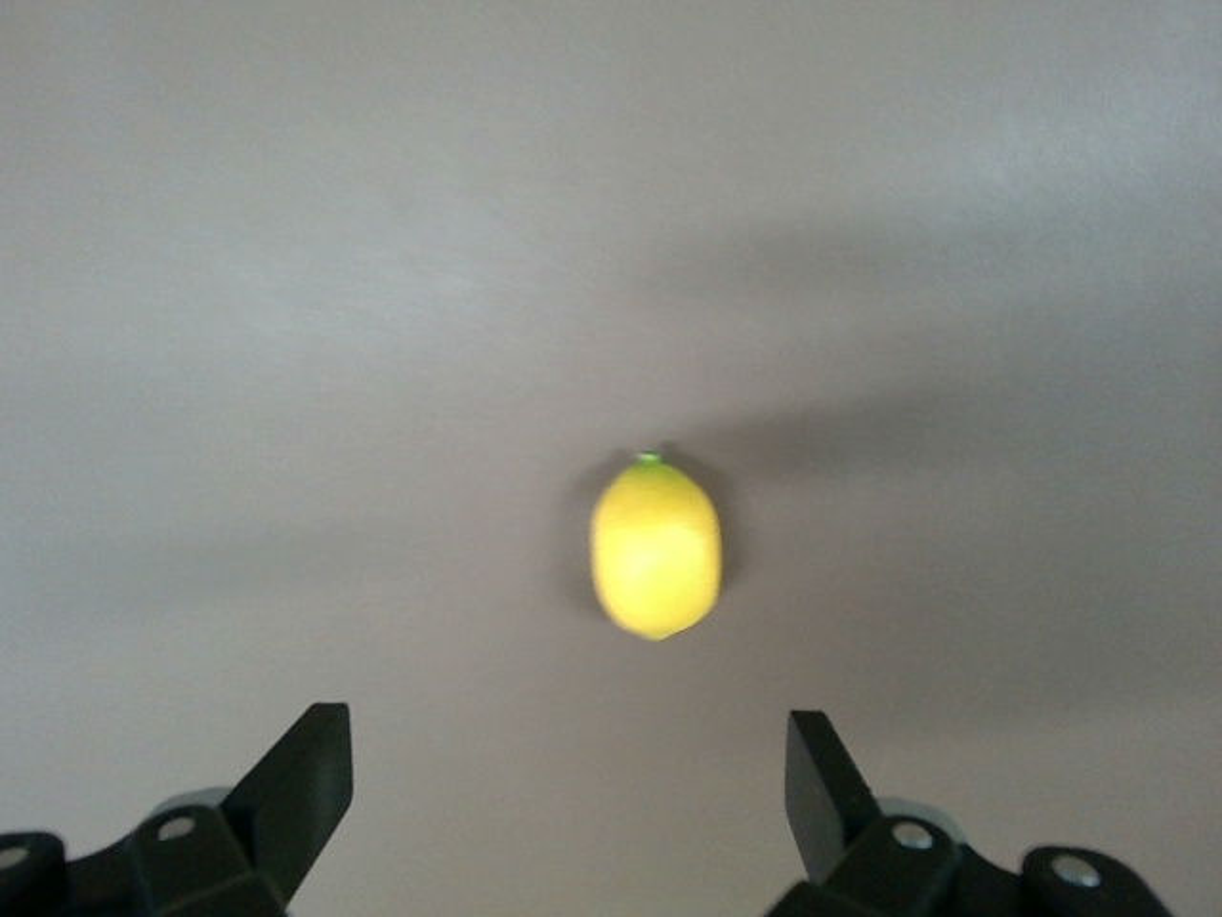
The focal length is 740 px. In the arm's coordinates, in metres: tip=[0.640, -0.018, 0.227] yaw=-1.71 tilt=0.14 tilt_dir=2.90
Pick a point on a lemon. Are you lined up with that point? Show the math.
Lemon: at (655, 533)
Going straight down, the gripper lands at: (602, 497)
Offset right in the picture ≈ 0.026 m
Offset up in the picture ≈ -0.011 m
Picture right, in the arm's axes = (cos(yaw), sin(yaw)) = (cos(-1.71), sin(-1.71)) = (-0.139, -0.990)
Picture up, in the arm's axes = (-sin(yaw), cos(yaw)) = (0.990, -0.139)
Move = offset right · picture right + offset up · picture up = 0.026 · (-0.139, -0.990) + (-0.011) · (0.990, -0.139) = (-0.015, -0.024) m
Target = tip + move = (0.640, -0.018) + (-0.015, -0.024) = (0.625, -0.042) m
Distance to move = √((-0.015)² + (-0.024)²) = 0.028 m
Lined up (within 0.02 m)? 0.028 ≥ 0.02, so no
